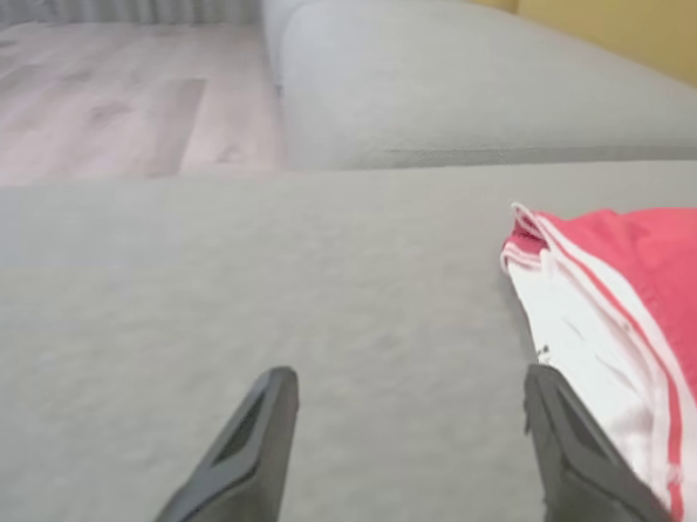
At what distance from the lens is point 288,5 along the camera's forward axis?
1.710 meters

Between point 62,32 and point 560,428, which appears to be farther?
point 62,32

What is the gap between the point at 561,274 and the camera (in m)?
0.221

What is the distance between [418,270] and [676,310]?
10.9 cm

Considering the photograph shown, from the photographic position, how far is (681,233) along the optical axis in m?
0.221

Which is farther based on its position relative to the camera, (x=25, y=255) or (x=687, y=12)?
(x=687, y=12)

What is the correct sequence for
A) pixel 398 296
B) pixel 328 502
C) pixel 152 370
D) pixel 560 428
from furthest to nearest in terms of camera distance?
pixel 398 296 > pixel 152 370 > pixel 328 502 > pixel 560 428

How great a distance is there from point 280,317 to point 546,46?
0.864 m

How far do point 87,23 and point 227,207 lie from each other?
3.533 m

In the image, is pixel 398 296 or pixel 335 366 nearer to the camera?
pixel 335 366

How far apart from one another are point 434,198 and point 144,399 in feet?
0.671

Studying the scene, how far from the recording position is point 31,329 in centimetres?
22.8

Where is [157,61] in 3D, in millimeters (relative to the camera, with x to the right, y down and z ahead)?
(-769, -804, 2536)

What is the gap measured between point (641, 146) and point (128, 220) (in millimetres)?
527

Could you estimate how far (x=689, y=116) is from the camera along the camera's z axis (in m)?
0.655

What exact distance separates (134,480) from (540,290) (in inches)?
6.17

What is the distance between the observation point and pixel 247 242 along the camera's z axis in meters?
0.288

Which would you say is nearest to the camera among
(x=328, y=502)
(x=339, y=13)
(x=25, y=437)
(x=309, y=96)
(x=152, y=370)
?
(x=328, y=502)

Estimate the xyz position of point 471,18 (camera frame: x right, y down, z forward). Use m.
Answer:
(0.236, -0.460, 1.136)

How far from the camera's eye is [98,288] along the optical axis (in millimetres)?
253

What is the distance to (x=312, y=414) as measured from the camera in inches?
7.21

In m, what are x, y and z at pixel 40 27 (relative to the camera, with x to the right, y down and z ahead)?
(-1.551, -1.173, 3.202)

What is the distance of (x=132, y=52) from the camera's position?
2.687 meters
